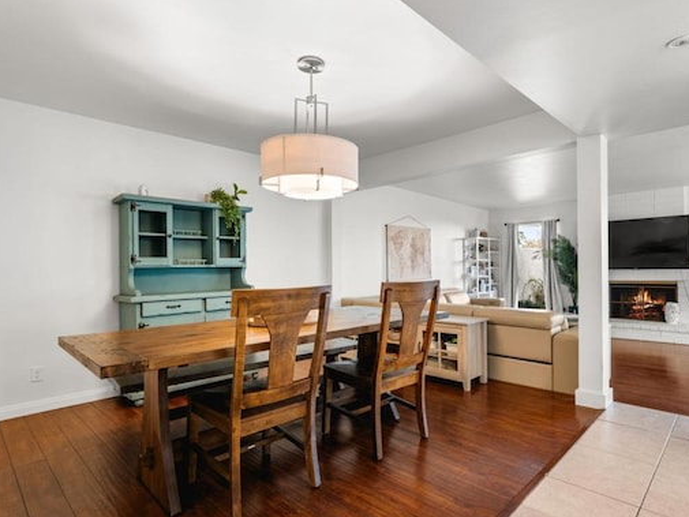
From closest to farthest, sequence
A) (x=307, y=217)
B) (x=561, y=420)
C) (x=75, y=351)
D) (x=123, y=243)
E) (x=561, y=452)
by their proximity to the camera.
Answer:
(x=75, y=351) < (x=561, y=452) < (x=561, y=420) < (x=123, y=243) < (x=307, y=217)

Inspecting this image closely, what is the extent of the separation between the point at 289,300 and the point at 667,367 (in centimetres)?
467

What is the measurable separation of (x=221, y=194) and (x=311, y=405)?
2607 millimetres

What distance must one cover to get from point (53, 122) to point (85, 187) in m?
0.55

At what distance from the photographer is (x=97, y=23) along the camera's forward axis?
229 cm

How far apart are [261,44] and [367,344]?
80.4 inches

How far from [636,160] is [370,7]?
163 inches

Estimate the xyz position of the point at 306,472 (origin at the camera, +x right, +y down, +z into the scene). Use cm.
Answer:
(-20, 119, 223)

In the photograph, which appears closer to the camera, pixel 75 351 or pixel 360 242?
pixel 75 351

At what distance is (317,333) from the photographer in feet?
6.62

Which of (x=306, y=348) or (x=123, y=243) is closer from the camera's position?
(x=306, y=348)

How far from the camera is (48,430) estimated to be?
300 centimetres

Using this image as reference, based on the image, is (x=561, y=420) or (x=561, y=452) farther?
(x=561, y=420)

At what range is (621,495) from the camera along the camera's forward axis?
6.06 ft

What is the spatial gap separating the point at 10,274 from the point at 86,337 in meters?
1.62

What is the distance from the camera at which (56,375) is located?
11.5 feet

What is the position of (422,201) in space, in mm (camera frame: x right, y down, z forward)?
(1373, -995, 6890)

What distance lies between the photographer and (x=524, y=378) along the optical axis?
359 centimetres

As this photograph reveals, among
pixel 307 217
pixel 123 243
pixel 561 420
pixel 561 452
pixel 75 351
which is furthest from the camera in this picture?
pixel 307 217

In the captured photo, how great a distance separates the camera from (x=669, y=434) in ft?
8.12

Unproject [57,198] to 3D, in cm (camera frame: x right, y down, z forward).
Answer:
(-234, -49, 353)

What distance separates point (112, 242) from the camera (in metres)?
3.78

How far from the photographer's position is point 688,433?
248cm
